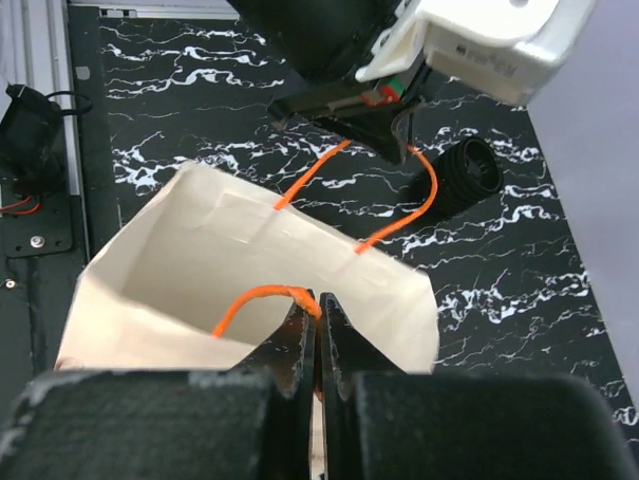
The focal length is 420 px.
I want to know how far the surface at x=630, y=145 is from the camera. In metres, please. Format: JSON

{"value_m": 0.594}

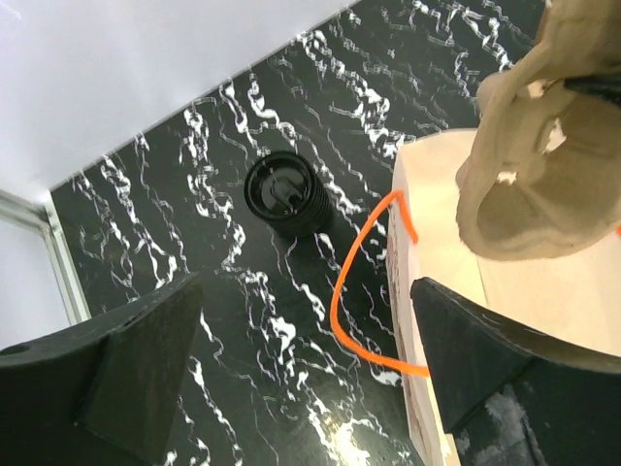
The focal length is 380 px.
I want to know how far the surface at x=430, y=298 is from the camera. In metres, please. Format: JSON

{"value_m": 0.128}

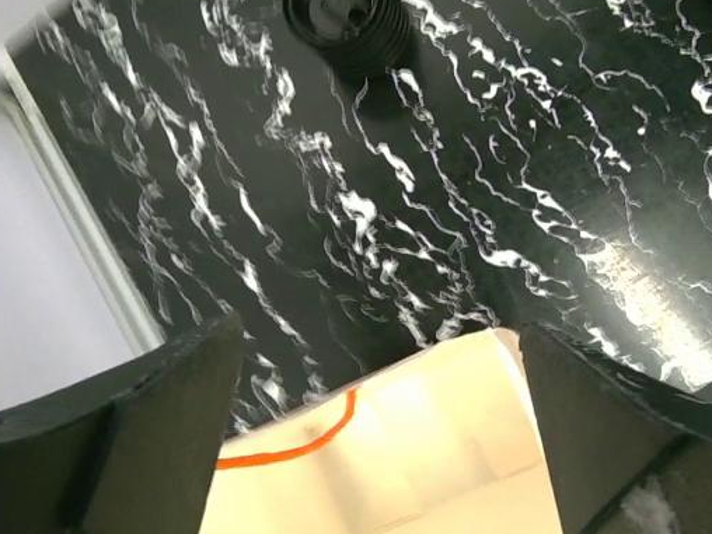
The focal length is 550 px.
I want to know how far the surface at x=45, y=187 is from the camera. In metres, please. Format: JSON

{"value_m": 0.624}

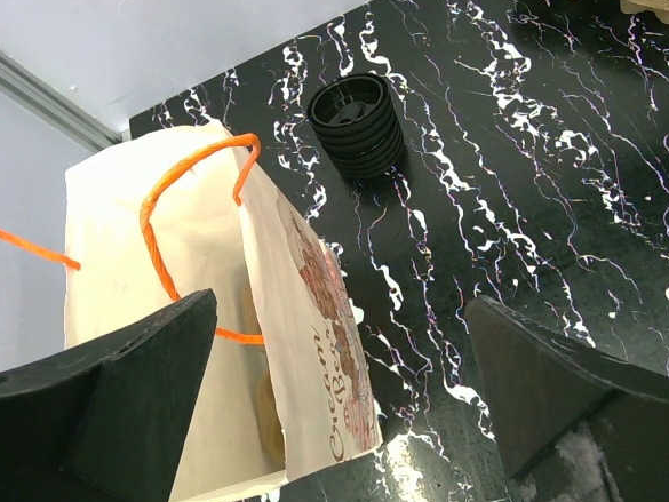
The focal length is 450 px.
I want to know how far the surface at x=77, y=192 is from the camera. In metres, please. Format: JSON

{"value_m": 0.282}

